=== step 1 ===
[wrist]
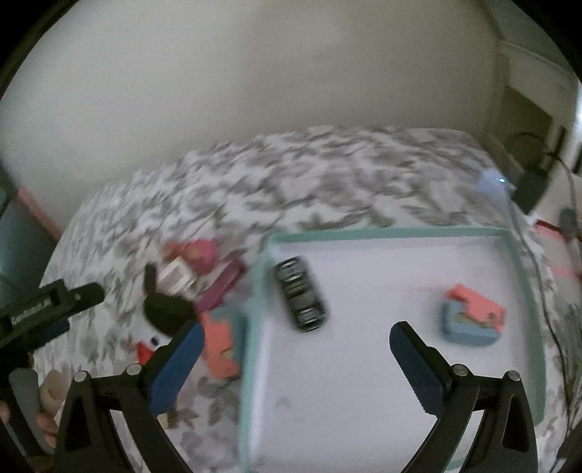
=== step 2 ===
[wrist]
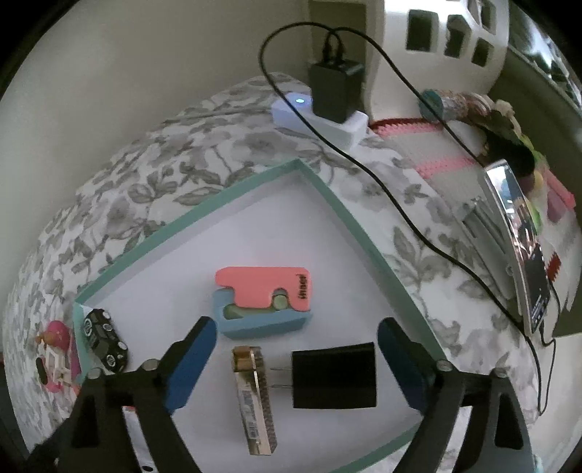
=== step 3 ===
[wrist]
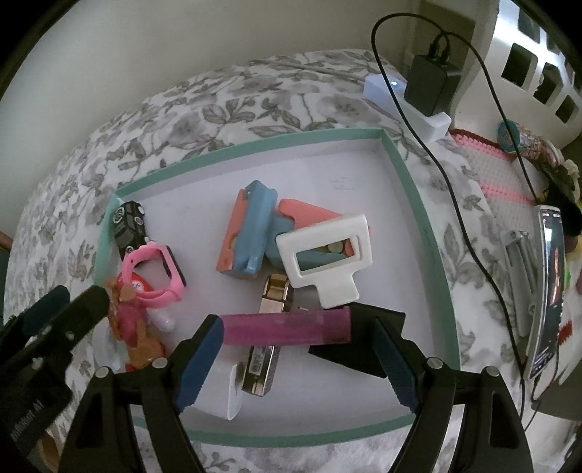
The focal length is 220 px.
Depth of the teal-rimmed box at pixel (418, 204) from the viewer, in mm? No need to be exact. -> About 145 mm
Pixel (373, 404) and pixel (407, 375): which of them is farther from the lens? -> Pixel (373, 404)
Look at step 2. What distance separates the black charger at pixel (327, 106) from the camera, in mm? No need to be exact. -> About 189 mm
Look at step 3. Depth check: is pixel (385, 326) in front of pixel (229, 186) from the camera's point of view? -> Yes
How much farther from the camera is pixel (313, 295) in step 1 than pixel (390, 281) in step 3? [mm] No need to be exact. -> 37 mm
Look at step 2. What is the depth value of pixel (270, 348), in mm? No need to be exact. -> About 150 mm
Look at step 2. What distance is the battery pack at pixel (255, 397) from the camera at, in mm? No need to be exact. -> About 118 mm
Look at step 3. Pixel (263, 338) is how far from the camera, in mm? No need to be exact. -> About 118 mm
